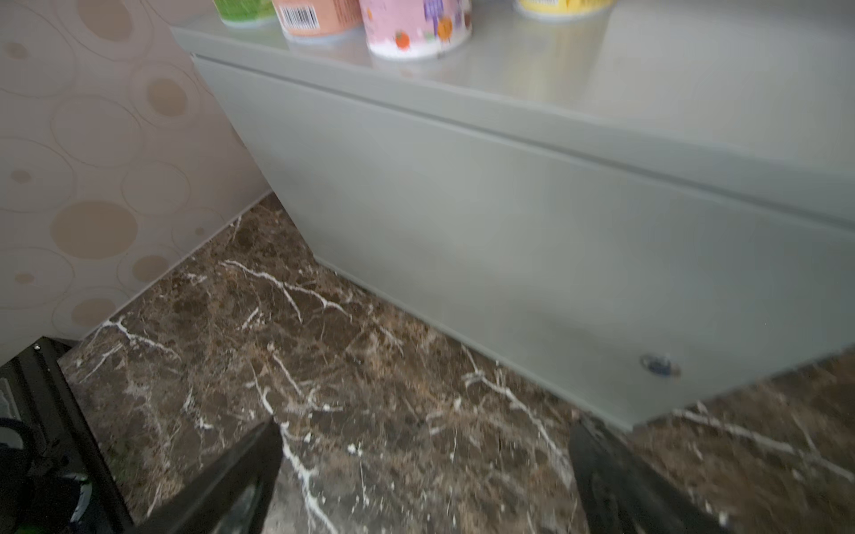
Compute the depth of the marble at [370, 370] in camera coordinates.
[A] 44.1 centimetres
[B] 77.7 centimetres
Answer:
A
From the wrist camera, does the marble at [370, 370] show up left or right of the gripper?
[A] left
[B] right
Answer:
A
